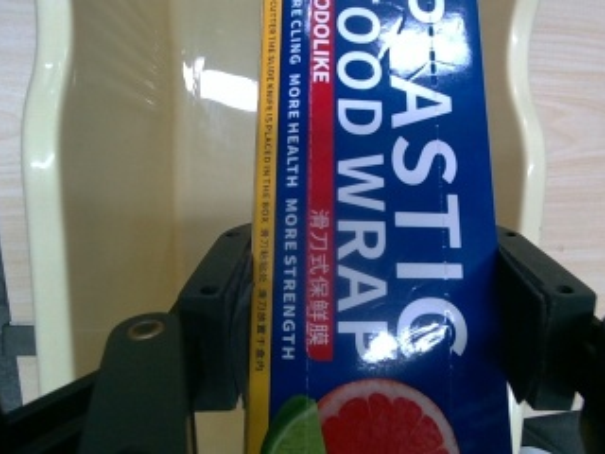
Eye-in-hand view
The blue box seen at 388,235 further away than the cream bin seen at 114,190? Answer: nope
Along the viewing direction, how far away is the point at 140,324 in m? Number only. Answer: 0.070
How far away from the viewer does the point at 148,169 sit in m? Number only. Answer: 0.214
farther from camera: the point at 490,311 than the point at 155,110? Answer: nope
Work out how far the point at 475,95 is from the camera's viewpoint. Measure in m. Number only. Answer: 0.098
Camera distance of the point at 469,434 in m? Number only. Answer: 0.080
